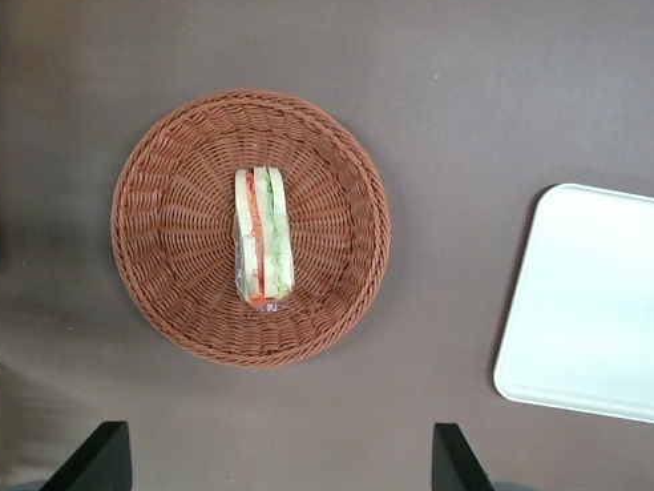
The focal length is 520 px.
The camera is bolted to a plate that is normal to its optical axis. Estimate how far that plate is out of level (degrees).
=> around 10 deg
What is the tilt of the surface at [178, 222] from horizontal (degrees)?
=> around 2 deg
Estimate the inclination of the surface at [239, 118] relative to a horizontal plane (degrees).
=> around 60 deg
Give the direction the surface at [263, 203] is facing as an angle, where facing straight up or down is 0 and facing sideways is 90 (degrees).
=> around 50 deg
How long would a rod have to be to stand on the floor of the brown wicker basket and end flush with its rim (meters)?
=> around 0.045 metres
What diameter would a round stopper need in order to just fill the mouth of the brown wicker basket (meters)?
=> around 0.274 metres
